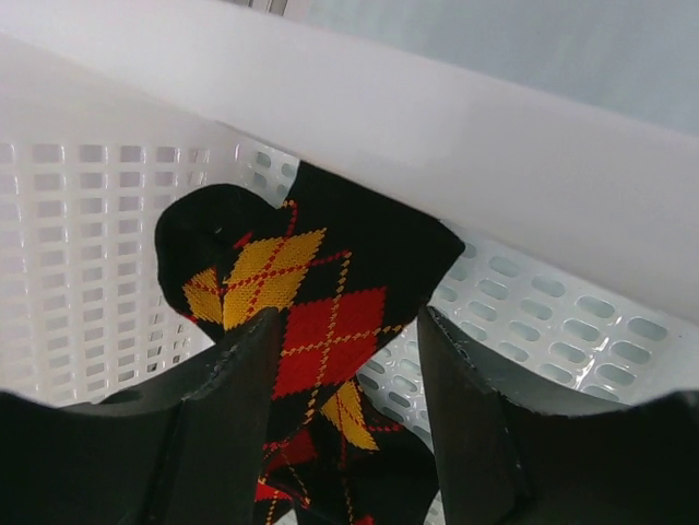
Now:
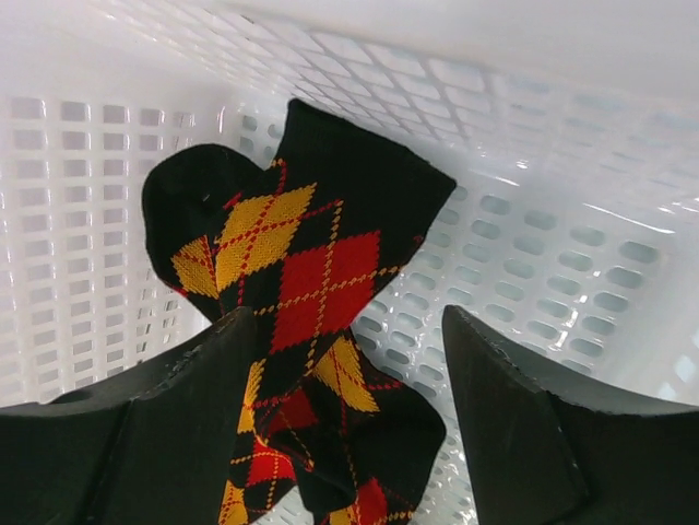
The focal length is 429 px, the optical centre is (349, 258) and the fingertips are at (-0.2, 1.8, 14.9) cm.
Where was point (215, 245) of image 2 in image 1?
[224, 285]
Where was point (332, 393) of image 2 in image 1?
[333, 427]
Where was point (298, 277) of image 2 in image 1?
[303, 326]
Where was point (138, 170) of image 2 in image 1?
[152, 204]
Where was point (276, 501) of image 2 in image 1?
[275, 521]
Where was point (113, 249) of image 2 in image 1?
[126, 279]
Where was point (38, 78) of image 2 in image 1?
[58, 125]
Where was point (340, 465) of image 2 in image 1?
[336, 503]
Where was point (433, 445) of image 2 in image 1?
[428, 494]
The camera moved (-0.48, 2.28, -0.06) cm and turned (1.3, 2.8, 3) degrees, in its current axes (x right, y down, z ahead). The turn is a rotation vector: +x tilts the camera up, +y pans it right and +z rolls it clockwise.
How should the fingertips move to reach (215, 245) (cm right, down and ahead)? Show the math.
In image 1: (224, 285)
Lens distortion: small
Without the rotation = (224, 285) rotated by (-1.3, -2.8, -3) degrees = (203, 302)
Disparity in y = 302 - 245 = 57 px
Pixels from centre = 302 - 258 = 44 px
Depth = (focal length * move down - pixels from centre * move ahead) / disparity = (429 * 2.28 - 44 * (-0.06)) / 57 = (978.12 - (-2.64)) / 57 = 980.76 / 57 = 17.2 cm
Right of the camera = (x - centre x) * depth / focal length = (215 - 349) * 17.2 / 429 = -5.4 cm
Down from the camera = (y - centre y) * depth / focal length = (245 - 258) * 17.2 / 429 = -0.5 cm
From the fingertips = (right, down, depth) - fingertips = (-5.4, -0.5, 17.2) - (-0.2, 1.8, 14.9) = (-5.2, -2.3, 2.3) cm
Is that point where the fingertips would close? no
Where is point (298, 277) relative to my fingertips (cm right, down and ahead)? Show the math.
In image 1: (303, 326)
Lens distortion: small
Without the rotation = (303, 326) rotated by (-1.3, -2.8, -3) degrees = (285, 339)
Disparity in y = 339 - 277 = 62 px
Pixels from centre = 339 - 258 = 81 px
Depth = (focal length * move down - pixels from centre * move ahead) / disparity = (429 * 2.28 - 81 * (-0.06)) / 62 = (978.12 - (-4.86)) / 62 = 982.98 / 62 = 15.9 cm
Right of the camera = (x - centre x) * depth / focal length = (298 - 349) * 15.9 / 429 = -1.9 cm
Down from the camera = (y - centre y) * depth / focal length = (277 - 258) * 15.9 / 429 = 0.7 cm
From the fingertips = (right, down, depth) - fingertips = (-1.9, 0.7, 15.9) - (-0.2, 1.8, 14.9) = (-1.7, -1.1, 1.0) cm
Is that point where the fingertips would close? maybe
